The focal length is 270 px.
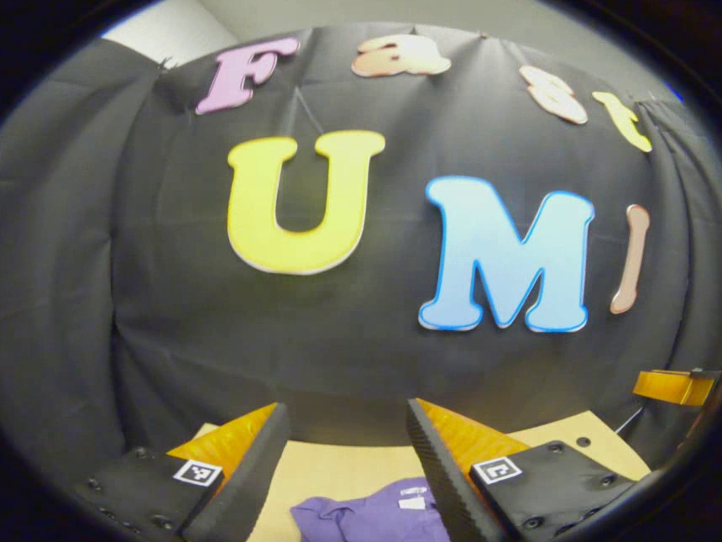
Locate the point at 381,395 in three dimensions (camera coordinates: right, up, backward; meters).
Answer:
(0.049, -0.317, -0.545)

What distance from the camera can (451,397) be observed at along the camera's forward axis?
1.609ft

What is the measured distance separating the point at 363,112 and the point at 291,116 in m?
0.163

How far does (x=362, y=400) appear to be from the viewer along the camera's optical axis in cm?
55.4

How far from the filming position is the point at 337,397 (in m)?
0.559

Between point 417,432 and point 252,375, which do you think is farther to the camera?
point 252,375

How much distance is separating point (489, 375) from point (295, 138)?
2.304 ft

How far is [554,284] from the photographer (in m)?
0.438

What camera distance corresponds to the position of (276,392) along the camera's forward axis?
0.570 meters

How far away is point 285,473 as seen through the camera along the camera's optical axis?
1.368 ft

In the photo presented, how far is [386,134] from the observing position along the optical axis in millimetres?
500

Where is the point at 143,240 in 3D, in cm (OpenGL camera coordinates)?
(-58.0, 10.2, -54.5)

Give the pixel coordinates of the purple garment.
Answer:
(371, 534)

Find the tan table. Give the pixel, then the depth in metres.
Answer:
(334, 466), 0.458 metres

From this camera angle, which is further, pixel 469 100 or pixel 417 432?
pixel 469 100

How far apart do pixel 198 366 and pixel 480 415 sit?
28.52 inches

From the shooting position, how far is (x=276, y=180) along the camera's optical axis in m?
0.516

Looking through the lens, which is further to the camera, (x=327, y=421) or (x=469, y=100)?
(x=327, y=421)

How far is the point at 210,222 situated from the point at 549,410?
42.34 inches
